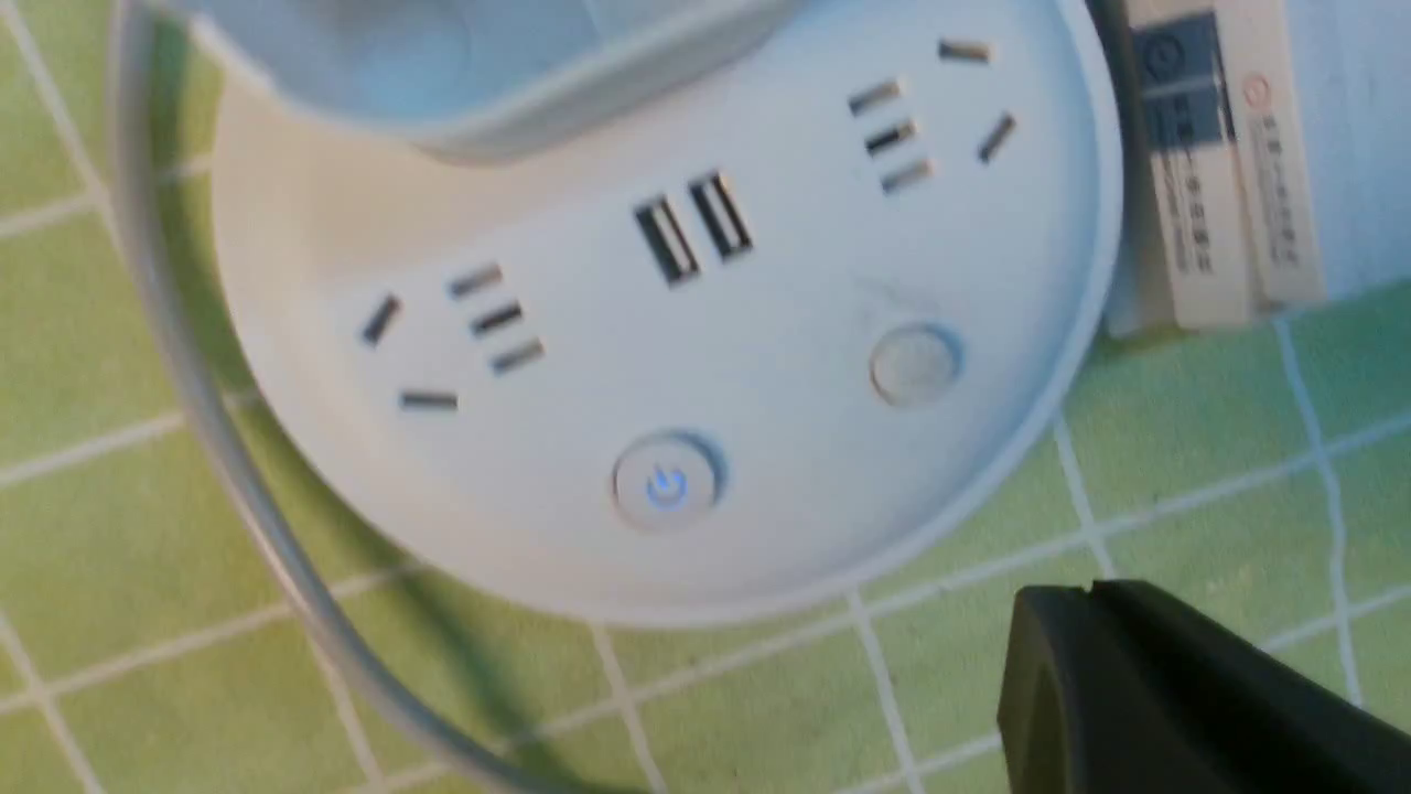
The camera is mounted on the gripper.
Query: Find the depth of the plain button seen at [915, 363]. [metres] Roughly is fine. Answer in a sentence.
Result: The distance from the camera to the plain button seen at [915, 363] is 0.16 m.
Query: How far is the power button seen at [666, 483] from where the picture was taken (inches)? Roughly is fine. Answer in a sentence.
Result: The distance from the camera to the power button seen at [666, 483] is 6 in.
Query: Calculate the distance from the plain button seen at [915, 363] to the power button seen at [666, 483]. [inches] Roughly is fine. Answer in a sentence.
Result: Measured in 3D, the distance from the plain button seen at [915, 363] to the power button seen at [666, 483] is 2 in.
